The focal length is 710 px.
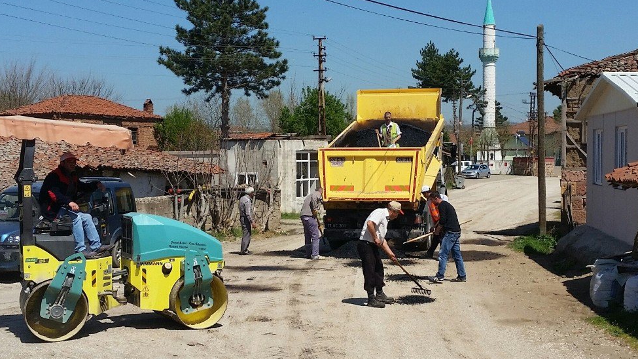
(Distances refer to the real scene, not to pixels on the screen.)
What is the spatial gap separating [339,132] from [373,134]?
2719 centimetres

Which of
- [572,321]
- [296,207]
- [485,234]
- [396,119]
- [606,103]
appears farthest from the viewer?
[296,207]

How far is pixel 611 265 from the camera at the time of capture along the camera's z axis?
10.3 m

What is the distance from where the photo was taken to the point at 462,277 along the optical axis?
12783mm

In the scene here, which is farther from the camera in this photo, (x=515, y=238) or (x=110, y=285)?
(x=515, y=238)

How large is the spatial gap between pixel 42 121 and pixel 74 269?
1719 millimetres

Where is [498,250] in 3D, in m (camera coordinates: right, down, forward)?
(4.47, 1.77, 17.76)

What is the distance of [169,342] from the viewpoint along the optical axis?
8.25 m

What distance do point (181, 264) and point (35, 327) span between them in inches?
71.0

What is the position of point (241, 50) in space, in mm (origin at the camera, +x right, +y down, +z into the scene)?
(-4741, -7896, 43730)

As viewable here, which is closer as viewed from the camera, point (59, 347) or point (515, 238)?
point (59, 347)

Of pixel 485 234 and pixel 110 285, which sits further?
pixel 485 234

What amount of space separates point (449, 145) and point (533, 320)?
11785mm

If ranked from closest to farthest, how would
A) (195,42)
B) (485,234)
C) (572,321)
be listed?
(572,321) → (485,234) → (195,42)

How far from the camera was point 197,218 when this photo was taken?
2099 centimetres

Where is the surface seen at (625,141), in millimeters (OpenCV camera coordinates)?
(5887, -722, 13643)

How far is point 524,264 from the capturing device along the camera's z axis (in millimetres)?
15107

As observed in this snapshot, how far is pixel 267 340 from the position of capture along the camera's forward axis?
27.5 feet

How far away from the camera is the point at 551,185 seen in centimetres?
4825

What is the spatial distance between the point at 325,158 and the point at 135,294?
7.52 metres

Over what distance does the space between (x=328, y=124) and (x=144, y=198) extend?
27.1 metres

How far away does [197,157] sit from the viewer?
24728 mm

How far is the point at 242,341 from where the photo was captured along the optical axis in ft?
27.4
